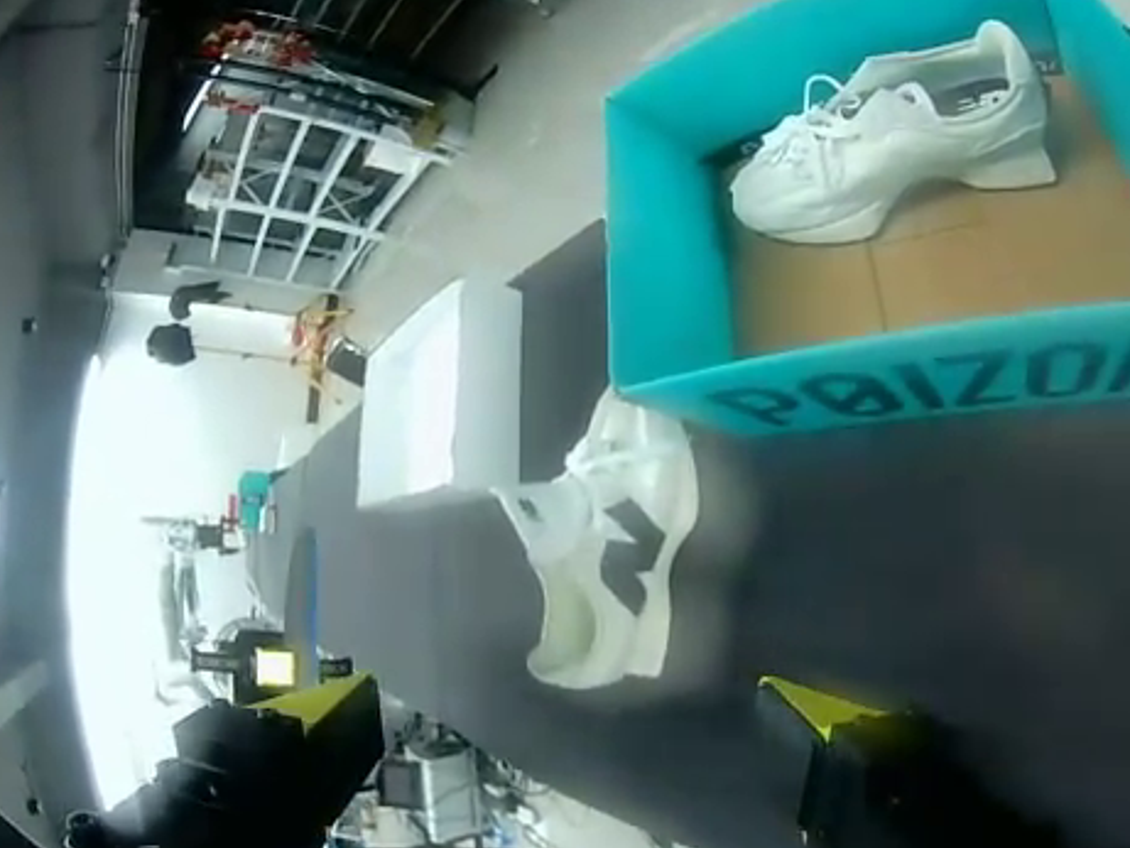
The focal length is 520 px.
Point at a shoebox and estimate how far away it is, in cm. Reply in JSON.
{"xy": [959, 373], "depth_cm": 21.1}
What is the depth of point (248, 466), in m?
3.928
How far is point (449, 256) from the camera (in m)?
2.720
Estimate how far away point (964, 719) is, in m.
0.259
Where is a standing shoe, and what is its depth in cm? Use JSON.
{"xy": [604, 542], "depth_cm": 43.1}
